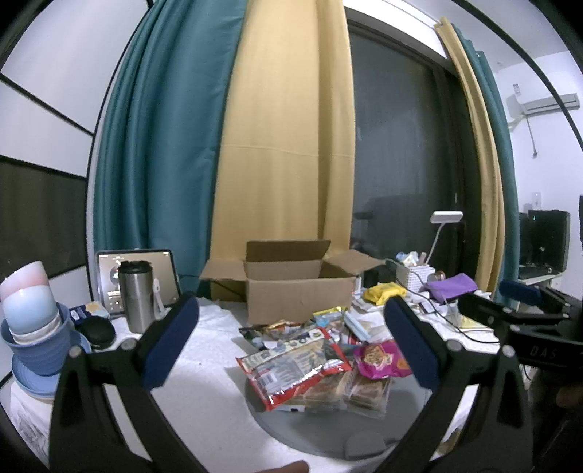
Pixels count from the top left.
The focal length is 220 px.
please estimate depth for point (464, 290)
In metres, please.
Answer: 0.555 m.
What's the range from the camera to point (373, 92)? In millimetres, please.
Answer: 843 mm.
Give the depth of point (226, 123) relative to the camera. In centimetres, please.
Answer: 60.0 cm.
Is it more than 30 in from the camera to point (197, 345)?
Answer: No.
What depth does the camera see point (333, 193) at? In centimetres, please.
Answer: 70.8 cm.
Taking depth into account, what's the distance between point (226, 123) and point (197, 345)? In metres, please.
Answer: 0.606 m.
